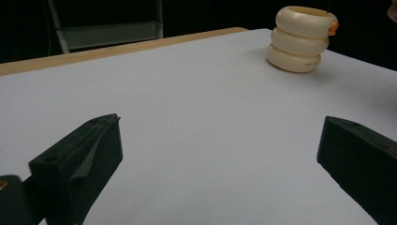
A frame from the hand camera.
The camera is separated from pixel (285, 173) by 199 millimetres.
The Euclidean distance from pixel (285, 173) to the holder @ (300, 39) measures 251 millimetres.
The holder @ (300, 39) sits 345 millimetres from the camera.
The camera sees pixel (282, 192) at a depth of 182 millimetres.
Pixel (73, 88) sits 281 millimetres from the camera.
The scene depth at pixel (75, 113) is 239 millimetres.
